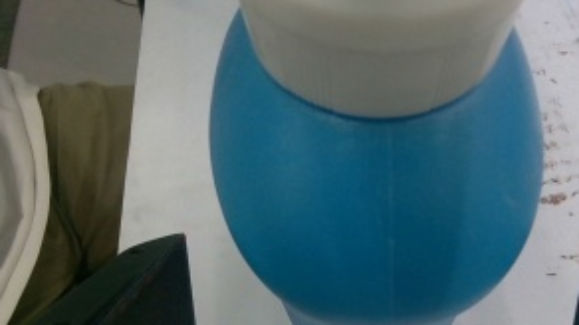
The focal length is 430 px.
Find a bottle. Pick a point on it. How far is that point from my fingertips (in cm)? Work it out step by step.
Where the fingertips would meet: pixel (376, 252), depth ≈ 11.2 cm
Bottle: pixel (375, 125), depth ≈ 5.0 cm
Ahead = object depth − fingertip depth = 5.0 − 11.2 = -6.2 cm
Right of the fingertips ≈ -0.5 cm
Down from the fingertips ≈ -1.8 cm
Distance = √(ahead² + right² + down²) = √((-6.2)² + (-0.5)² + (-1.8)²) = 6.5 cm
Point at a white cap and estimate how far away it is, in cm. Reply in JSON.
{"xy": [379, 54], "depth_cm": 4.0}
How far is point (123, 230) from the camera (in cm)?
23.8
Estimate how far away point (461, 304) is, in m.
0.061
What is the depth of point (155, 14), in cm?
30.5
